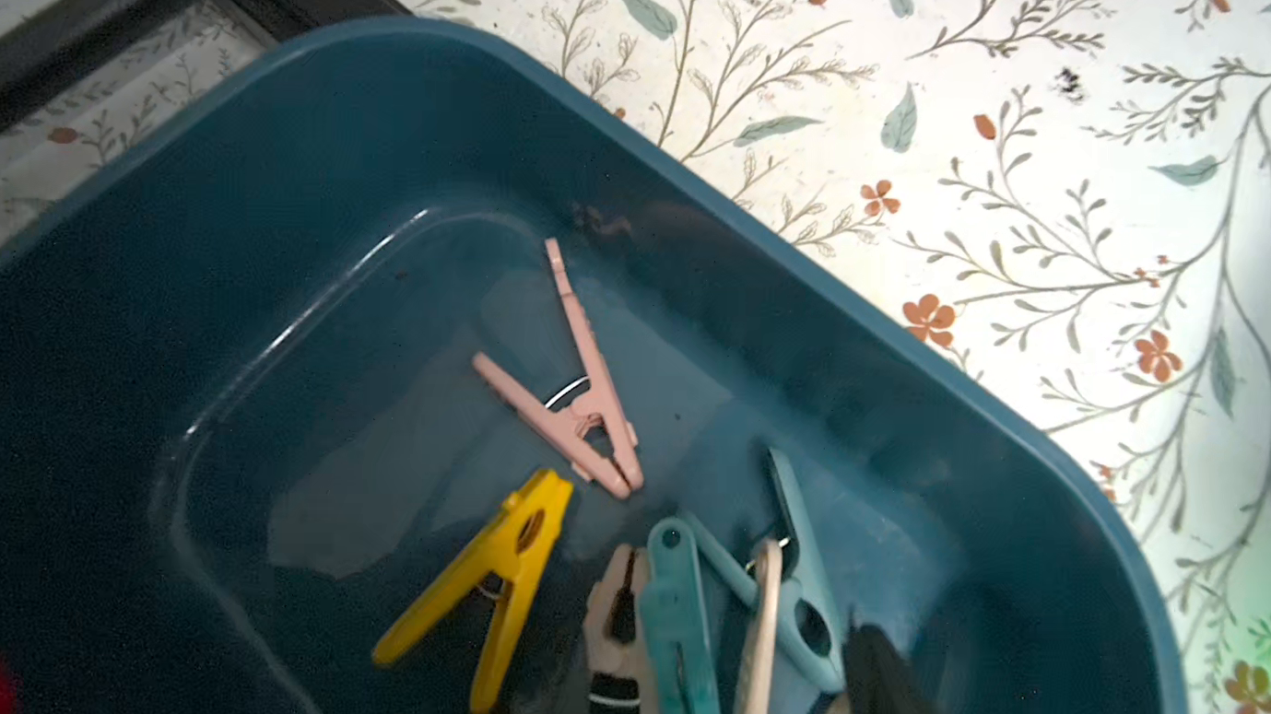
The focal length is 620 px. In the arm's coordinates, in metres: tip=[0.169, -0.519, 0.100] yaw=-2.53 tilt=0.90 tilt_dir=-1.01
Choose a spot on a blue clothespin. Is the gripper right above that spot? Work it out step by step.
Blue clothespin: at (671, 602)
Spot straight below the gripper: (700, 641)
Offset right in the picture ~ -0.007 m
Offset up in the picture ~ 0.007 m
Picture right, in the arm's axes = (cos(yaw), sin(yaw)) = (cos(-2.53), sin(-2.53)) = (-0.819, -0.574)
Picture up, in the arm's axes = (-sin(yaw), cos(yaw)) = (0.574, -0.819)
Move = offset right * picture right + offset up * picture up = -0.007 * (-0.819, -0.574) + 0.007 * (0.574, -0.819) = (0.010, -0.002) m
Goal = tip + move = (0.169, -0.519) + (0.010, -0.002) = (0.179, -0.521) m
Length of the move = sqrt(0.010**2 + (-0.002)**2) = 0.010 m
Lined up (within 0.02 m)? 0.010 < 0.02, so yes
